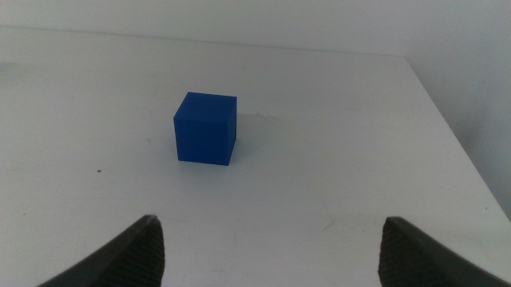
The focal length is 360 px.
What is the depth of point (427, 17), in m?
0.59
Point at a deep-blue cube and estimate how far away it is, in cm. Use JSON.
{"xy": [204, 118], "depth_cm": 34.0}
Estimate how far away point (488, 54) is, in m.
0.61
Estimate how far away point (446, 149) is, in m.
0.42
